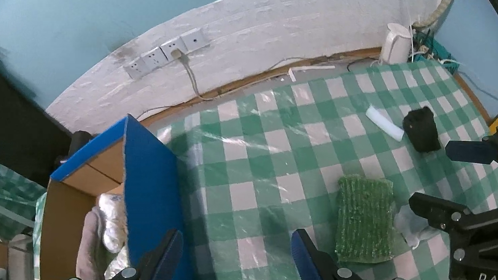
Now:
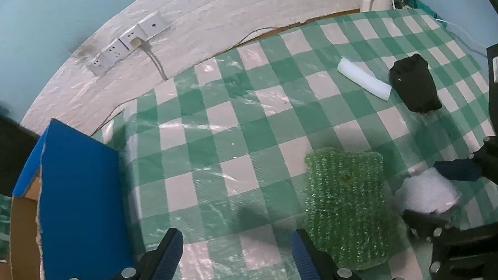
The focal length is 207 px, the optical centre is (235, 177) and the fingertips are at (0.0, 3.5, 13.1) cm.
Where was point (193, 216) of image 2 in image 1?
[253, 216]
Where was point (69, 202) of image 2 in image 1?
[147, 193]
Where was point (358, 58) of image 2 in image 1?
[381, 106]
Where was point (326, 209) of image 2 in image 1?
[353, 217]
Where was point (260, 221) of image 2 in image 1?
[305, 224]
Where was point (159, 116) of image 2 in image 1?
[222, 132]
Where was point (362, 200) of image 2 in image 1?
[377, 213]
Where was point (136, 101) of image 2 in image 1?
[198, 114]
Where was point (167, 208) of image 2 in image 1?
[231, 208]
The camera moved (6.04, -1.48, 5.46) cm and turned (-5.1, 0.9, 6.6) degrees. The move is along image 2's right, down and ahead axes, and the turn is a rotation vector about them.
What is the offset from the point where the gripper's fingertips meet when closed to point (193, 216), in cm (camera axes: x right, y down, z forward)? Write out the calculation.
In image 1: (253, 216)
Lens distortion: small
Corrected for the turn = (253, 216) rotated by (5.1, -0.9, -6.6) degrees = (253, 195)
Shift in x = 253 − 193 = 60 px
Pixels from centre = 253 − 235 = 18 px
Depth = (focal length × move right − pixels from centre × move ahead) ÷ shift = (207 × 6.04 − 18 × 5.46) ÷ 60 = (1250.28 − 98.28) ÷ 60 = 1152 ÷ 60 = 19.2 cm
Right of the camera = (x − centre x) × depth ÷ focal length = (193 − 235) × 19.2 ÷ 207 = -3.9 cm
Down from the camera = (y − centre y) × depth ÷ focal length = (216 − 177) × 19.2 ÷ 207 = 3.6 cm
From the fingertips = (right, down, depth) − fingertips = (-3.9, 3.6, 19.2) − (0.0, 3.5, 13.1) = (-3.9, 0.1, 6.1) cm
Would the fingertips close on that exact spot? no
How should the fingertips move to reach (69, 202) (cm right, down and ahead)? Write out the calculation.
In image 1: (147, 193)
Lens distortion: too large to triangulate
Depth by eye ≈ 14.5 cm
Right of the camera ≈ -15.4 cm
Down from the camera ≈ 2.3 cm
From the fingertips = (right, down, depth) − fingertips = (-15.4, 2.3, 14.5) − (0.0, 3.5, 13.1) = (-15.4, -1.2, 1.4) cm
Would the fingertips close on that exact spot? no
